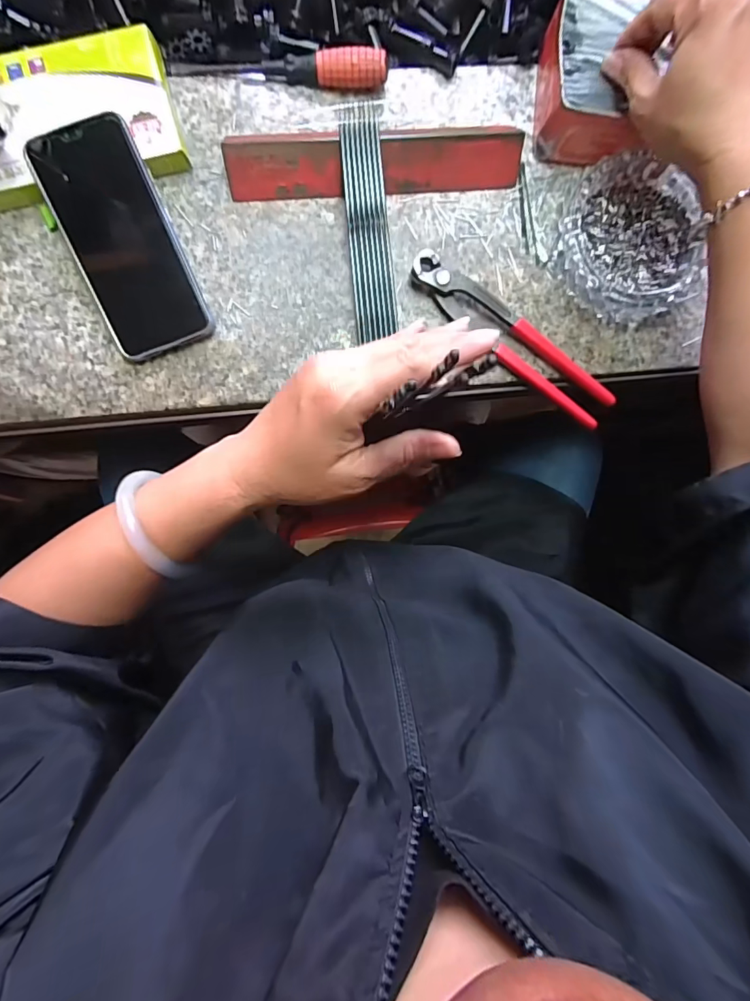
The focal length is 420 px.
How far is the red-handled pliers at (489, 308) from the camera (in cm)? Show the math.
Opposite edges: (415, 256), (608, 406)
Real size across the view ≈ 20.3 cm
Size in the image = √((608 - 415)² + (406 - 256)²) = 244 px
Distance from the camera = focal length · real size / size in the image = 420 · 20.3 / 244 = 34.9 cm
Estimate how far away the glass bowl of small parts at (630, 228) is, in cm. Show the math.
Opposite edges: (630, 153), (630, 326)
Real size across the view ≈ 14.0 cm
Size in the image = 326 - 153 = 173 px
Distance from the camera = focal length · real size / size in the image = 420 · 14.0 / 173 = 34.0 cm
